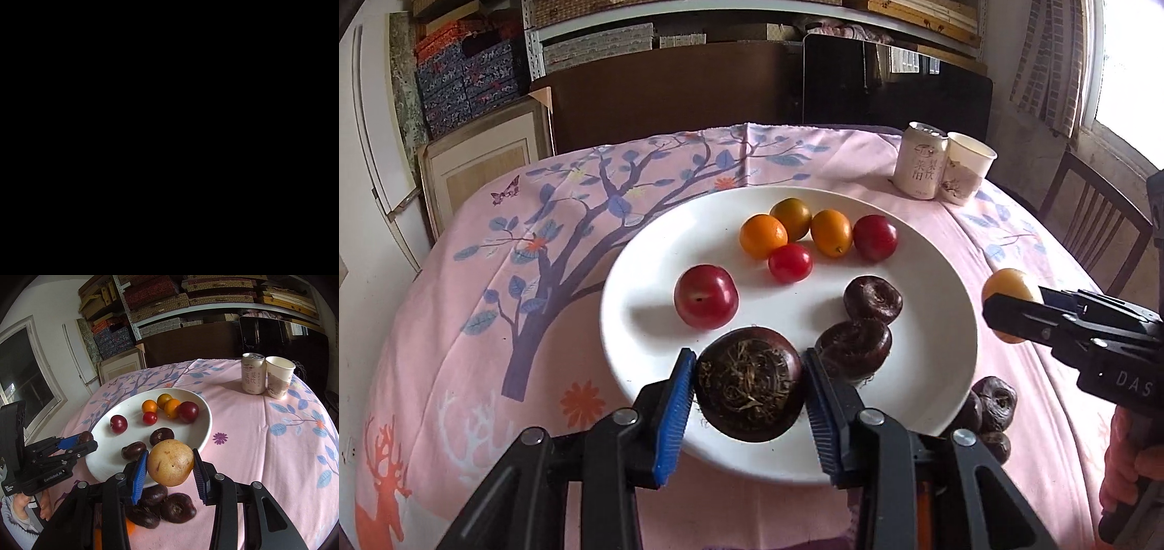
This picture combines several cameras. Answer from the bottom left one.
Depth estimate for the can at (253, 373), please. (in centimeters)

About 23.0cm.

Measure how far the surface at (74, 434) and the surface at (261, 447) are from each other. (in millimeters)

About 492mm.

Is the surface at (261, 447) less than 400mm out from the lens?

Yes.

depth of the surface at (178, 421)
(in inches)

About 10.1in.

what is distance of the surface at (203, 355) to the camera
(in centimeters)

About 96.5cm.

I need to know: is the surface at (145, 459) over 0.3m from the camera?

No.

